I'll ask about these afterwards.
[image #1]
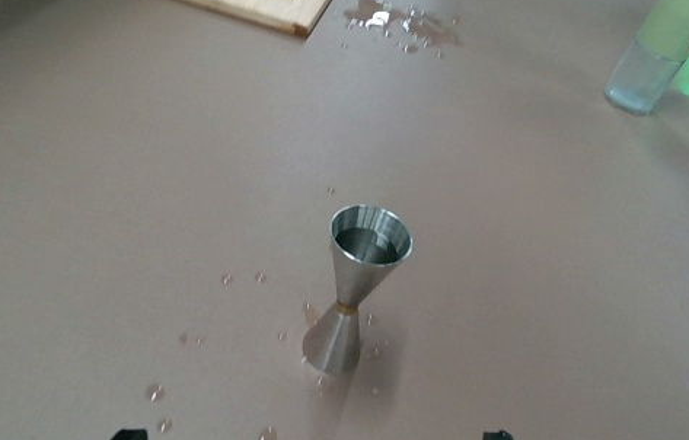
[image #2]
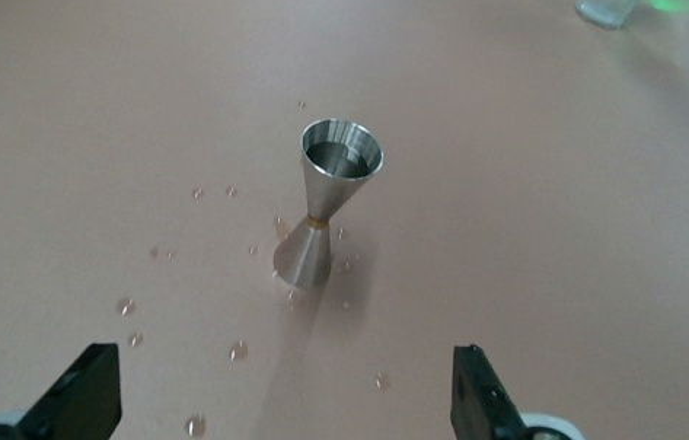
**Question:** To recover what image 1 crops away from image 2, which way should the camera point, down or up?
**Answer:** down

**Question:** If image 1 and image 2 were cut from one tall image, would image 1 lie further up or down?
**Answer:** up

